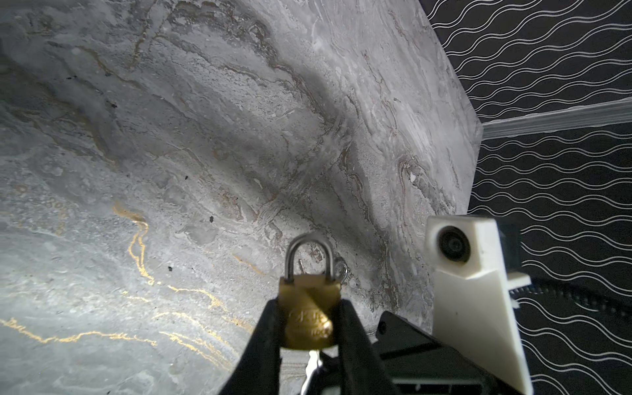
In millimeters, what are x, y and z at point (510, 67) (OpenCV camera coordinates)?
(487, -267, 537)

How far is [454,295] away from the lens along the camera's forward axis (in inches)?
5.48

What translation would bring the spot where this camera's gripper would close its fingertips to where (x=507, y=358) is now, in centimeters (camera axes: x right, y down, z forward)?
(10.5, 3.4, 2.2)

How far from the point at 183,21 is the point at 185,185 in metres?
0.146

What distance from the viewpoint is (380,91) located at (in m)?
0.384

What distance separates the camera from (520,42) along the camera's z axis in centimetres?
48.6

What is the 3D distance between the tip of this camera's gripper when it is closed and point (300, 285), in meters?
0.017

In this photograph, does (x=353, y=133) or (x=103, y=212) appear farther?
(x=353, y=133)

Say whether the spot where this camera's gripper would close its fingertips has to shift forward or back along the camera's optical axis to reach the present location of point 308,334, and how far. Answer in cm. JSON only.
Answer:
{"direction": "back", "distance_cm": 2.0}

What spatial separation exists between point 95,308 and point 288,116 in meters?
0.248

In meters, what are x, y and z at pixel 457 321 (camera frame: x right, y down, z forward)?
(0.092, 0.080, 0.138)

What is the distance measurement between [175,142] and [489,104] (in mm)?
796

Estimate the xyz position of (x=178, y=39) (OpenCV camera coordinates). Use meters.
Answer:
(-0.124, -0.128, 0.208)

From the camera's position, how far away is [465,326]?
134 millimetres

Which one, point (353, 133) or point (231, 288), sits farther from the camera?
point (353, 133)

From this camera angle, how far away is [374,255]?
1.253 ft

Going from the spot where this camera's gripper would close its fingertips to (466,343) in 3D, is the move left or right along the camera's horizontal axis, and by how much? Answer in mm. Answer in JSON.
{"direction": "right", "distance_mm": 96}

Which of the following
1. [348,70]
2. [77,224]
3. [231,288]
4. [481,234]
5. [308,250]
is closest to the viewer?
[481,234]

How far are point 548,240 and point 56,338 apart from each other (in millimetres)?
816

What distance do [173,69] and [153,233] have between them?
0.466 feet

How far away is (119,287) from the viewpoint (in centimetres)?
18.6

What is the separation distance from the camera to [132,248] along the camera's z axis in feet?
0.626

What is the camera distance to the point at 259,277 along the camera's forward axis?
0.852ft

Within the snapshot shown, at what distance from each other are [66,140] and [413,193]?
48.9 cm

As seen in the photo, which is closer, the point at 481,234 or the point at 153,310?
the point at 481,234

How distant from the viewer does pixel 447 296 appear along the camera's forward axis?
0.143 m

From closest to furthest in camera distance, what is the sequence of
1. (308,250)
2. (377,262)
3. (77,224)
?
(77,224)
(308,250)
(377,262)
